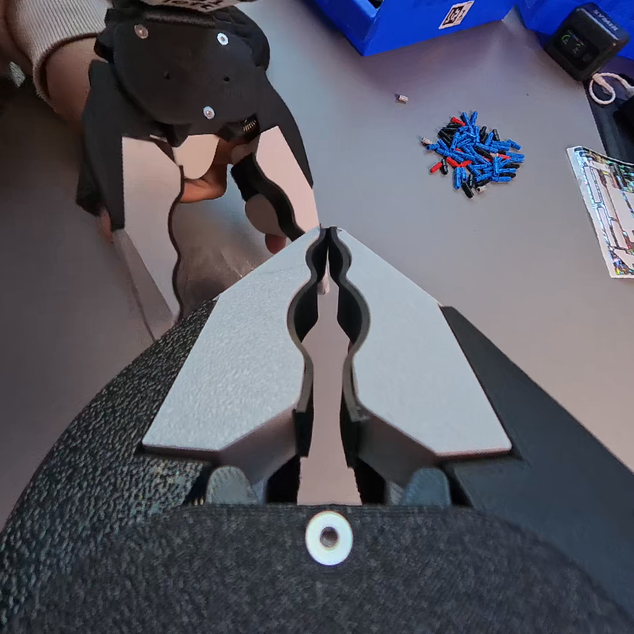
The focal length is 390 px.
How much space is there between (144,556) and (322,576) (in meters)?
0.02

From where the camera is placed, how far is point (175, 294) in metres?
0.18

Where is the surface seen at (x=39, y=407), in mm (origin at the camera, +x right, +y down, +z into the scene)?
(-149, 45, 225)

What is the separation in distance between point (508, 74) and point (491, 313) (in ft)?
1.10

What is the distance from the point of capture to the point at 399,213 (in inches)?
12.85

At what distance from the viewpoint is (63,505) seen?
0.06 metres

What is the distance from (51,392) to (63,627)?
216mm

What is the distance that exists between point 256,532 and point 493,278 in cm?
32.5

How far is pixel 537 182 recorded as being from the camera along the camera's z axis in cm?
38.2

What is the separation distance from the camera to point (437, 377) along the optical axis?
0.08 metres

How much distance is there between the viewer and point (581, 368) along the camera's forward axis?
32.1 cm

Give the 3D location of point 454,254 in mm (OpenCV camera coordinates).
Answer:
(121, -58, 327)

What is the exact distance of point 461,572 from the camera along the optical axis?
0.05 meters

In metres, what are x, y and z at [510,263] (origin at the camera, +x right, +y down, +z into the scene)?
(0.176, -0.052, 0.338)

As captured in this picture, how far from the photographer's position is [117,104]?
16.3cm

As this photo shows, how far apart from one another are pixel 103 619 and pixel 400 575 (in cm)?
3.4

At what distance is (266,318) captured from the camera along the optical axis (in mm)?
92
